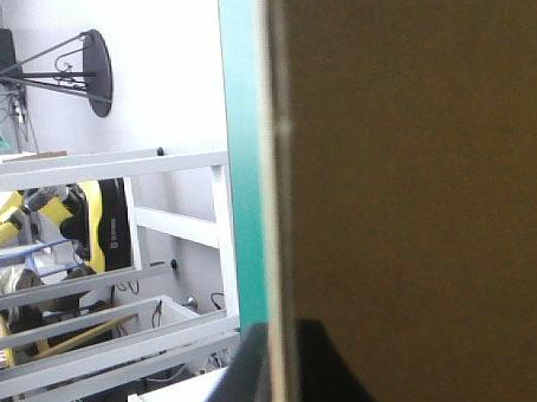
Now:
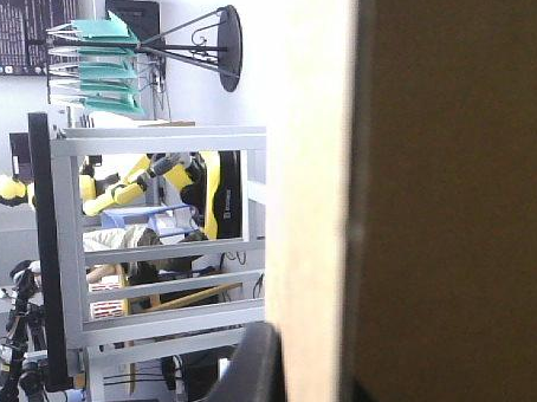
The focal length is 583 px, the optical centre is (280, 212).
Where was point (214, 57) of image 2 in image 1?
[82, 83]
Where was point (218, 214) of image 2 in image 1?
[104, 245]
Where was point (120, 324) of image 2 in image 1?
[11, 376]
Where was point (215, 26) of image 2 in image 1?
[80, 51]
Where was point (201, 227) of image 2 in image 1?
[87, 261]
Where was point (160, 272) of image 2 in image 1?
[44, 314]
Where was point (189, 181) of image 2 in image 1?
[68, 214]
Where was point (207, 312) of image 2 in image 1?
[105, 350]
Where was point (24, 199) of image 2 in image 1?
out of view
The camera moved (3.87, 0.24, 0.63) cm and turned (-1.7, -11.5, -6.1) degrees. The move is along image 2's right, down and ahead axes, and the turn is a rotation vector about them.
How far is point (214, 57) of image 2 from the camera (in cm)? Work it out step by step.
Match in image 1: (82, 83)
Lens distortion: small
With the camera's turn undone = (82, 83) rotated by (1.7, 11.5, 6.1) degrees = (220, 57)
Shift in x = 220 - 214 = 6 px, too small to triangulate
Estimated depth: about 380.2 cm
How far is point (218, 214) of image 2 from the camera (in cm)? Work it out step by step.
Match in image 1: (104, 245)
Lens distortion: small
With the camera's turn undone = (104, 245) rotated by (1.7, 11.5, 6.1) degrees = (224, 215)
Shift in x = 224 - 218 = 6 px, too small to triangulate
Estimated depth: about 344.5 cm
